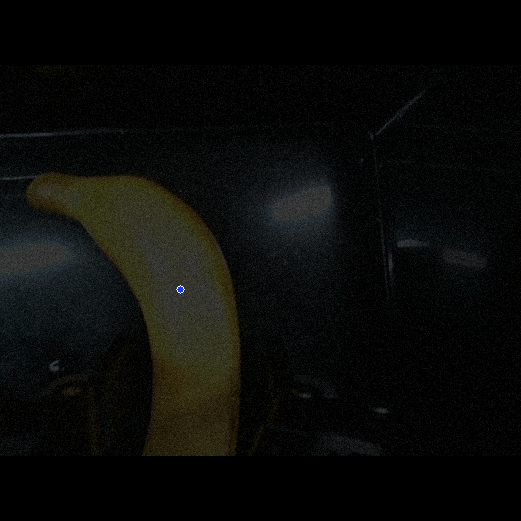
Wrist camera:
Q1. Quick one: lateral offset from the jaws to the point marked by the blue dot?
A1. Left: 0.2 inches.

